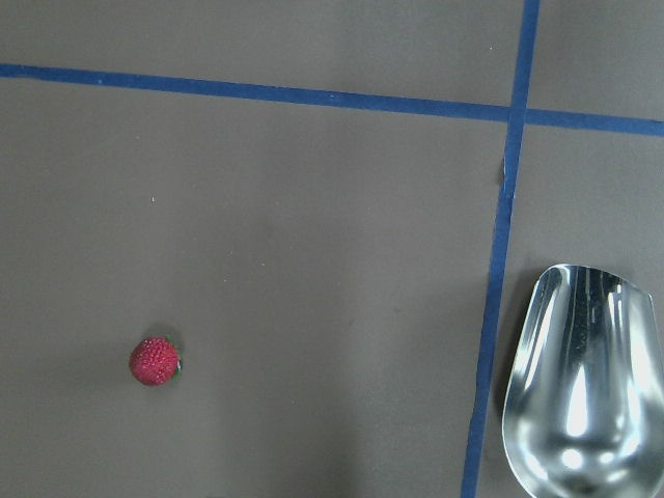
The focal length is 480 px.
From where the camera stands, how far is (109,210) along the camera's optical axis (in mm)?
340

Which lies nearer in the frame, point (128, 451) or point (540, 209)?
point (540, 209)

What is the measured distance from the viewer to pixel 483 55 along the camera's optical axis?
12.38 inches

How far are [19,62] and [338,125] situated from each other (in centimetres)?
23.4

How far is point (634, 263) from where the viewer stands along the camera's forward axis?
31.2cm

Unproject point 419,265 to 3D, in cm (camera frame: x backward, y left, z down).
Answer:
(-32.3, -5.8, 1.2)

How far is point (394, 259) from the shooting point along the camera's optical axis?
324mm

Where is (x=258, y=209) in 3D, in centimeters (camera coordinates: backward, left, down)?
(-33.1, 5.1, -2.6)

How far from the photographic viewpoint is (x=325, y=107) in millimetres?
324

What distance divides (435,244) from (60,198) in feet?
0.872

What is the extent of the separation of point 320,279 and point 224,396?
107mm

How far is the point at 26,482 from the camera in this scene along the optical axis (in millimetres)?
351

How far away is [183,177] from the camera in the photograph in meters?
0.334

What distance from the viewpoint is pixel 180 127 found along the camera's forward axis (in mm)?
333

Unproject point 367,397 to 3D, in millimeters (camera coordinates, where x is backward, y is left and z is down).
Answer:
(-329, -24, 103)

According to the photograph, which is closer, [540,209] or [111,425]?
[540,209]

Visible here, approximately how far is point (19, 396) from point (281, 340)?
20.0 cm

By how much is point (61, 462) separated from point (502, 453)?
0.313 metres

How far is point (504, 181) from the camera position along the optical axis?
316mm

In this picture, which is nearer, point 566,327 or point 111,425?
point 566,327

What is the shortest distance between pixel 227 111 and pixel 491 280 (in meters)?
0.212
